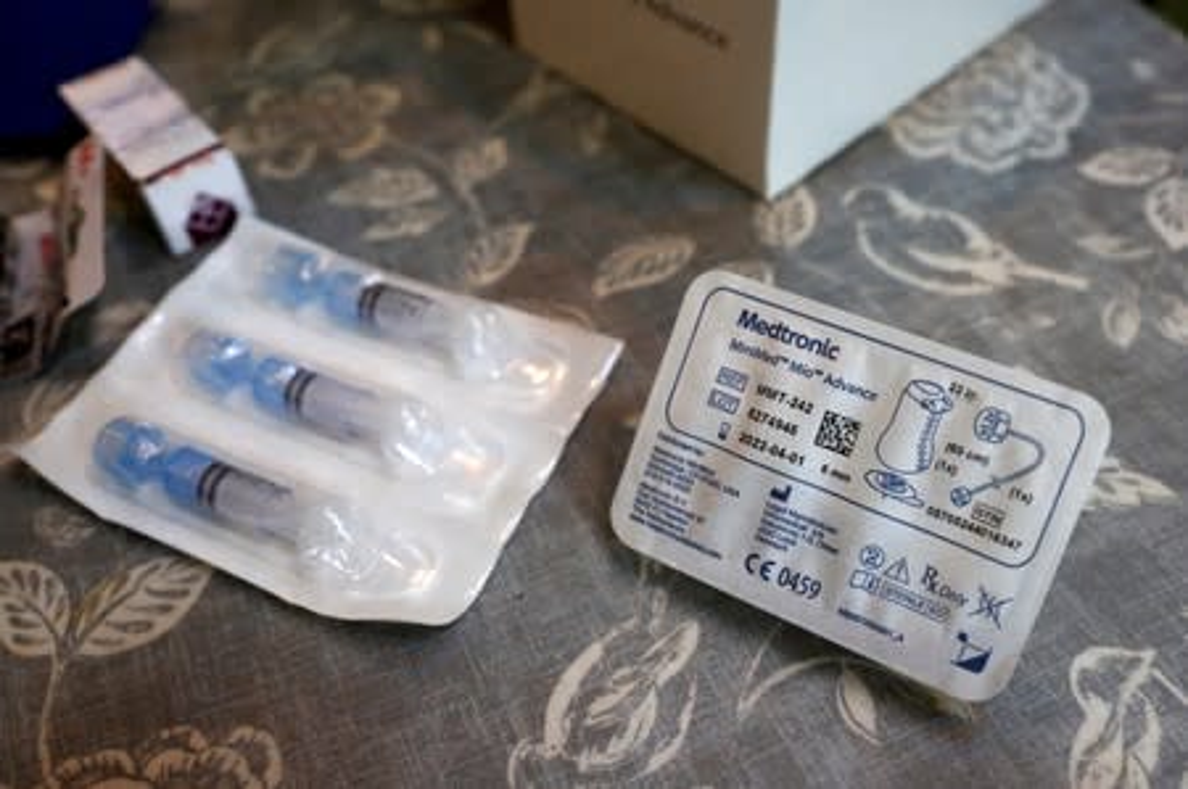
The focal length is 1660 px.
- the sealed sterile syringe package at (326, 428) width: 101 mm.
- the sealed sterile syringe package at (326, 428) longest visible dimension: 152 mm.
